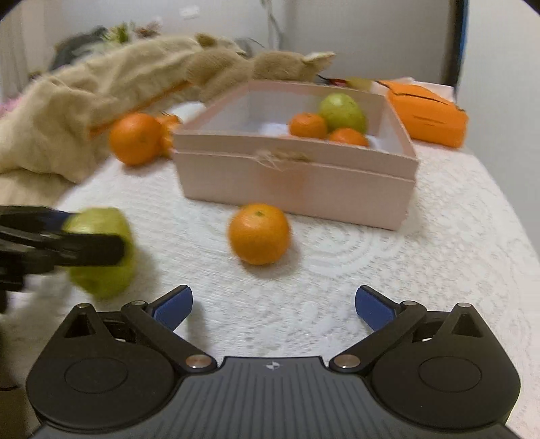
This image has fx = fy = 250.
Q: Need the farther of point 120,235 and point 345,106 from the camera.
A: Point 345,106.
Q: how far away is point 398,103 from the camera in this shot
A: Around 299mm.
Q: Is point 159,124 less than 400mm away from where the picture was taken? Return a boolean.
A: True
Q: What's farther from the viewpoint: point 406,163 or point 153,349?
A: Point 406,163.
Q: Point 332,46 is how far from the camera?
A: Around 1400mm.
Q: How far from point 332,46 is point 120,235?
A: Around 1860mm.
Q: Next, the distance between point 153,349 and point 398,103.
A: Around 384mm.
